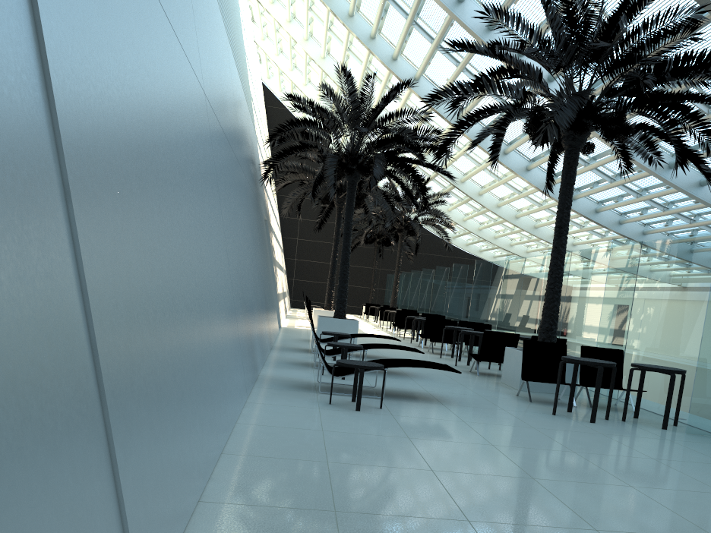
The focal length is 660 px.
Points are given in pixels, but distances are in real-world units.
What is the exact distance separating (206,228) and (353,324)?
10.6 meters

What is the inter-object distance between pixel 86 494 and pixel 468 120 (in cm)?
1108

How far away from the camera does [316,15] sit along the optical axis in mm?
26155

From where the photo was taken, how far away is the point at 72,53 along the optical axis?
2.69 metres

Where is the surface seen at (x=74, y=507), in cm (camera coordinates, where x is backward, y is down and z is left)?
(-193, 73, 85)

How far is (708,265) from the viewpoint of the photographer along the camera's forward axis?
29.8ft

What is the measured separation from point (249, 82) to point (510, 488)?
60.3ft

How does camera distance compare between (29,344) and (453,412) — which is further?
(453,412)

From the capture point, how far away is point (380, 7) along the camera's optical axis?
68.1 feet

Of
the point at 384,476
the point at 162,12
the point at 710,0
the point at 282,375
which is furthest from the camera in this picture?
the point at 710,0

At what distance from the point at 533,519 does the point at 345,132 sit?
14013mm

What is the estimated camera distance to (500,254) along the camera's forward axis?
132 ft

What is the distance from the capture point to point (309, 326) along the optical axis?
75.0ft

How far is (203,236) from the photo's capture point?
561cm

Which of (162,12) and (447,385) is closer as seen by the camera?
(162,12)

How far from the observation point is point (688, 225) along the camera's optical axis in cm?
2091

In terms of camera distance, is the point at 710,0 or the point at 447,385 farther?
the point at 710,0

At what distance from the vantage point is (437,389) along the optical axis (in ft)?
32.4

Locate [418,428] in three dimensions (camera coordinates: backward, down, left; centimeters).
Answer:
(-661, 165, -64)

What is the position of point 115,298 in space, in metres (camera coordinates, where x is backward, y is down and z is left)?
(-2.69, 0.13, 0.97)

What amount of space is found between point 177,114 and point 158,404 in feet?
8.99

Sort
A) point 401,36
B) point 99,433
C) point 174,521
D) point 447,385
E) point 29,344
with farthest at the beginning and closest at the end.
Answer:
point 401,36
point 447,385
point 174,521
point 99,433
point 29,344

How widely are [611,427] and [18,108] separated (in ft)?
25.1
